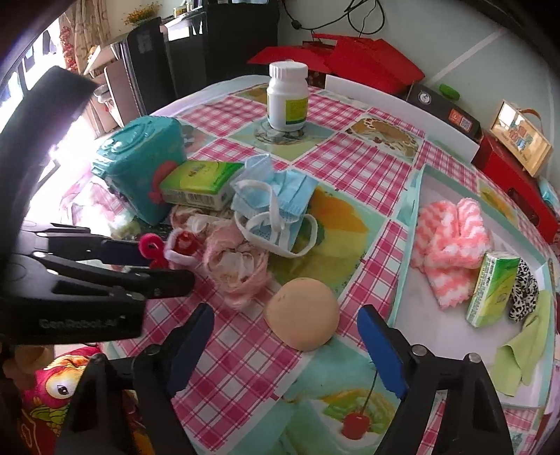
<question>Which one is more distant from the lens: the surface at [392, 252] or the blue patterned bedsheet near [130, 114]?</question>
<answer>Not in the image.</answer>
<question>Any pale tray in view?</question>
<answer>Yes.</answer>
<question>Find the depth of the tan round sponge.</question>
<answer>0.134 m.</answer>
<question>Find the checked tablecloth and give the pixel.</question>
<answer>[238, 350]</answer>
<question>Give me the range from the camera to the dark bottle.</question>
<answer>Not visible.</answer>
